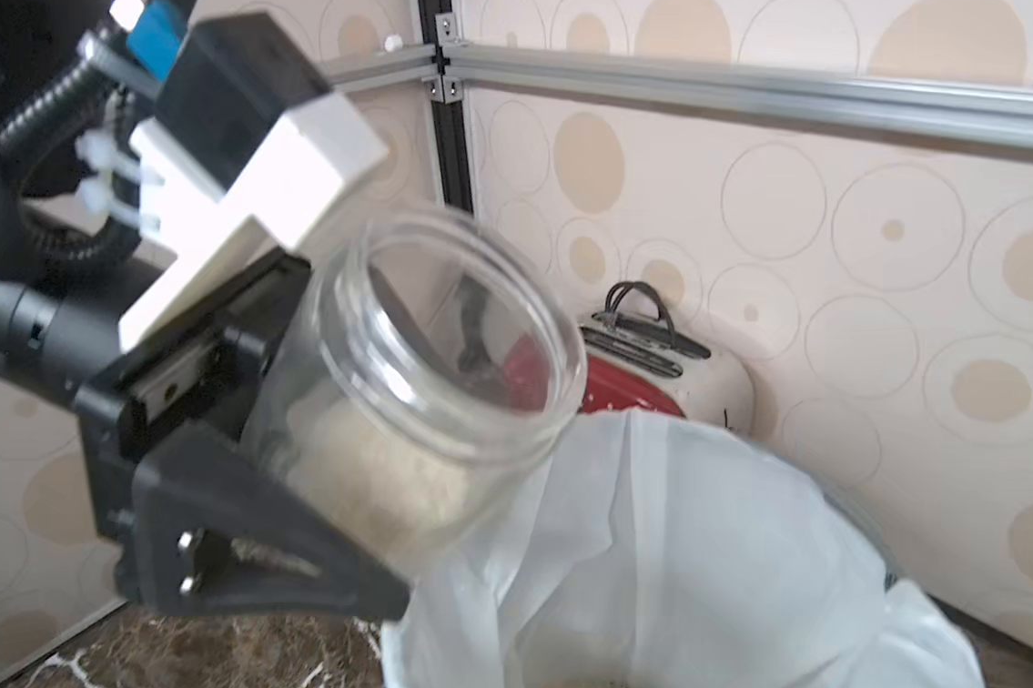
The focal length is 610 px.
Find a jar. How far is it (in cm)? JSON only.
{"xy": [420, 394], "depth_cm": 14.4}
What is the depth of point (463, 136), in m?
0.827
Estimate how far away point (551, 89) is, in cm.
70.5
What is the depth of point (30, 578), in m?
0.647
